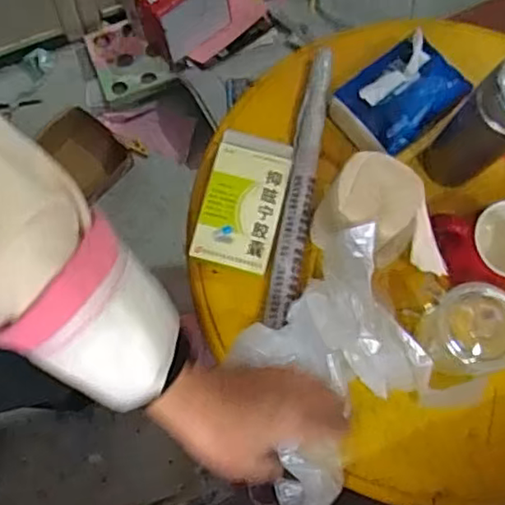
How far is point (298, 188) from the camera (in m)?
0.710
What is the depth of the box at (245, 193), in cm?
72.3
